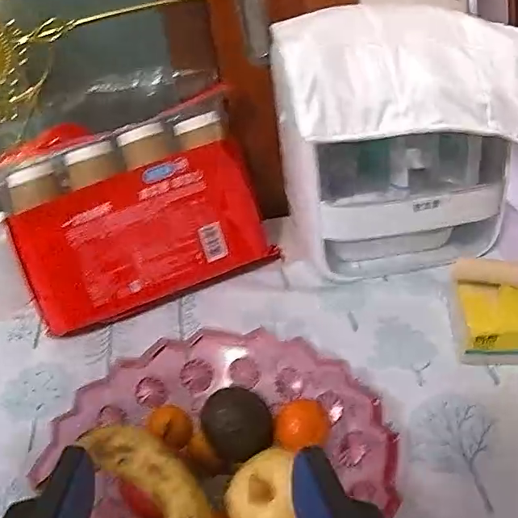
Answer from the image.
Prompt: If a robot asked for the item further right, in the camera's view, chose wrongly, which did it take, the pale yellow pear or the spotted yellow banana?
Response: the spotted yellow banana

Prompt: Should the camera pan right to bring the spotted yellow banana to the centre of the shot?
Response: no

